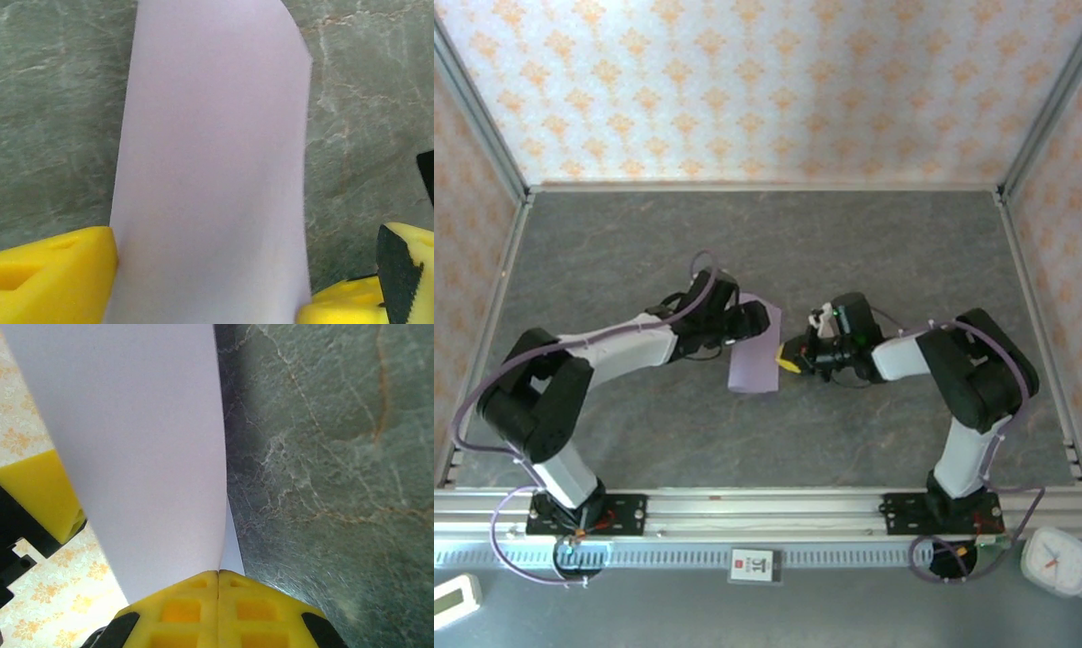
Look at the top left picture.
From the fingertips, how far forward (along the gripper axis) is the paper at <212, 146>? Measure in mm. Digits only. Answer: 25
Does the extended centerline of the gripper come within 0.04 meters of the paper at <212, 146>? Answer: yes
